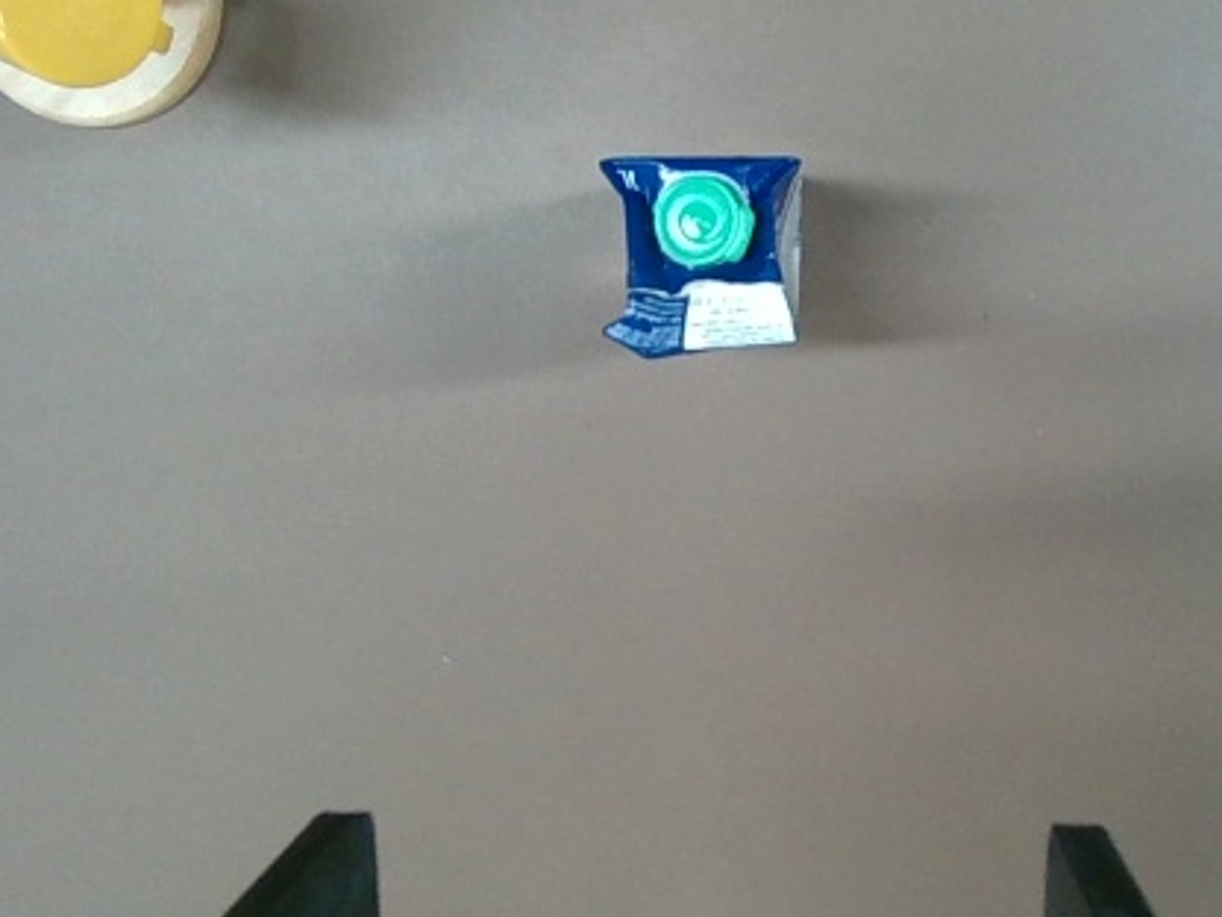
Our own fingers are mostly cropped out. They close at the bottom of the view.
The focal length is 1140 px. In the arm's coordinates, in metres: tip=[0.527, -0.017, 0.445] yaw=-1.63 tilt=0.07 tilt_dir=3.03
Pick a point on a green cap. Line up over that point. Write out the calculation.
Green cap: pixel (700, 210)
Where the gripper would land: (768, 439)
Offset right in the image ~ -0.017 m
Offset up in the image ~ 0.109 m
Image right, in the arm's axes = (cos(yaw), sin(yaw)) = (cos(-1.63), sin(-1.63)) = (-0.059, -0.998)
Image up, in the arm's axes = (-sin(yaw), cos(yaw)) = (0.998, -0.059)
Move = offset right * image right + offset up * image up = -0.017 * (-0.059, -0.998) + 0.109 * (0.998, -0.059) = (0.110, 0.011) m
New position = tip + move = (0.527, -0.017) + (0.110, 0.011) = (0.637, -0.006) m
Distance to move = sqrt(0.110**2 + 0.011**2) = 0.111 m
Already lined up (within 0.02 m)? 0.111 >= 0.02, so no
